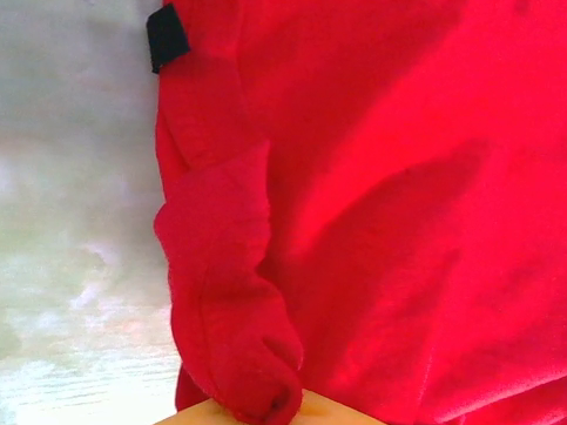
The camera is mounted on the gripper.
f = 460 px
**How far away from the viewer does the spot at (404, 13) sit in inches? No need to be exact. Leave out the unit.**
7

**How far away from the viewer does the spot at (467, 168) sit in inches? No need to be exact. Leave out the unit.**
8

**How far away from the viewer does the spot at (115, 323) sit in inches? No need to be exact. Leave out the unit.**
6

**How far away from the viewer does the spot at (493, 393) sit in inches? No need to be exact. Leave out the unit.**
9

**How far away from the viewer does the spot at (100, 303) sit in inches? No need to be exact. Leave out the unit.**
6

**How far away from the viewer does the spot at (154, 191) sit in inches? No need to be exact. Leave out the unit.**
6

